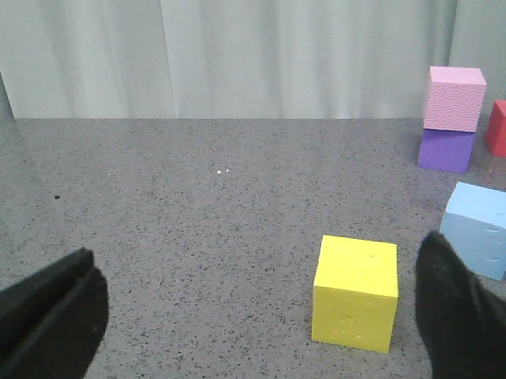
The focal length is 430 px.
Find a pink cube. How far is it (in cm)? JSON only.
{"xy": [457, 87], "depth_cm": 49.9}
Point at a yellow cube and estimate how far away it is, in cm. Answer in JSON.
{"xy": [355, 280], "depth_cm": 31.5}
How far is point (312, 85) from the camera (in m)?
0.700
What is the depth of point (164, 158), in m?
0.615
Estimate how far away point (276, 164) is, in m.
0.593
